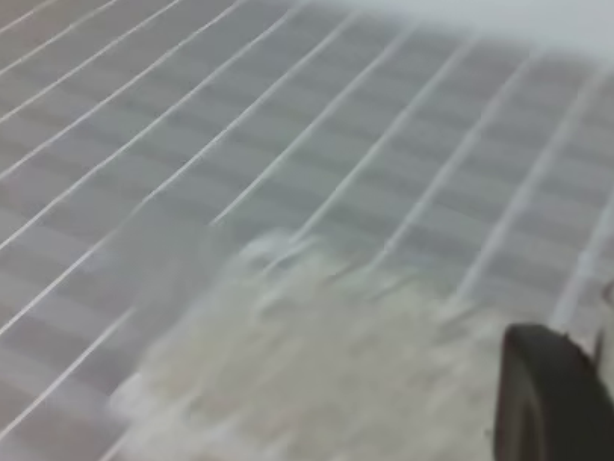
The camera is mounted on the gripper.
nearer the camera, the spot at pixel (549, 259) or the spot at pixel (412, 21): spot at pixel (549, 259)
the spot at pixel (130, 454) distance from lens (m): 0.390
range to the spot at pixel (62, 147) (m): 0.580
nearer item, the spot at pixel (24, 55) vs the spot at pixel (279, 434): spot at pixel (279, 434)
